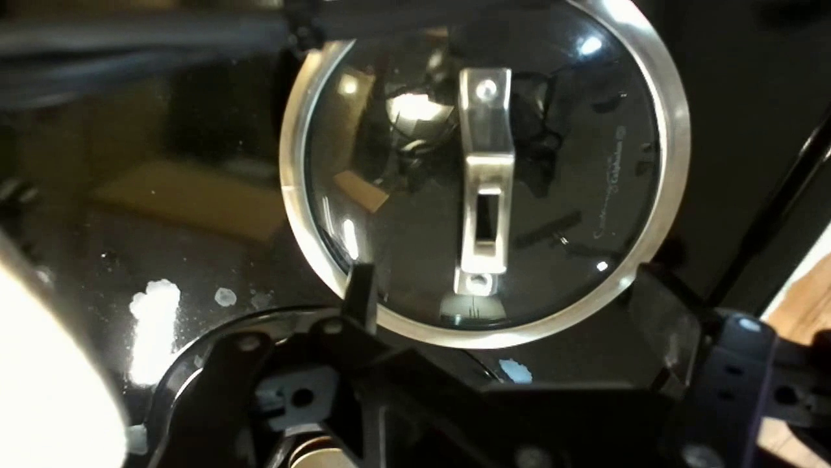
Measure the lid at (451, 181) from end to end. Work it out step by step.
Real size ≈ 16.1 cm
Edges: (308, 209), (661, 142)
Size in the image = √((661 - 308)² + (209 - 142)²) = 359 px
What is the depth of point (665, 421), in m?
0.079
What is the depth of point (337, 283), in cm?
24.0
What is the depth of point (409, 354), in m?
0.097
